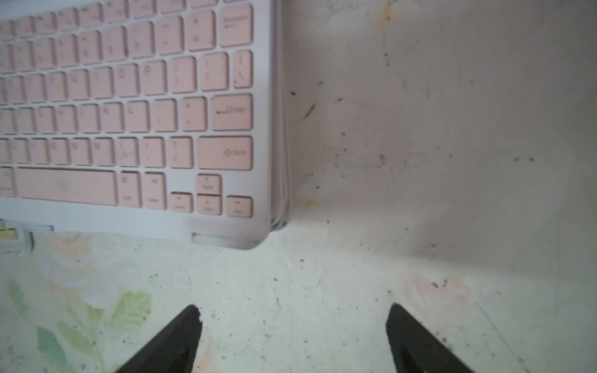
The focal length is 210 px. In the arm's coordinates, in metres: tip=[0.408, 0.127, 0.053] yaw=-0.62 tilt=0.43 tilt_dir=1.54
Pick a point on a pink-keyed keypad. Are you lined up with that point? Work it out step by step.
Pink-keyed keypad: pixel (129, 96)
Spot straight below the gripper: (310, 270)
Gap right in the picture: about -0.094 m
Gap up in the picture: about 0.097 m
Picture right, in the arm's axes = (cos(yaw), sin(yaw)) = (cos(-0.62), sin(-0.62)) = (0.814, -0.581)
Picture up, in the arm's axes = (-sin(yaw), cos(yaw)) = (0.581, 0.814)
Move = gap right * picture right + gap up * picture up = -0.094 * (0.814, -0.581) + 0.097 * (0.581, 0.814) = (-0.020, 0.134) m
New position = tip + move = (0.408, 0.127) + (-0.020, 0.134) = (0.388, 0.261) m
Length of the move = sqrt((-0.020)^2 + 0.134^2) = 0.135 m
Lined up (within 0.02 m)? 0.135 >= 0.02, so no
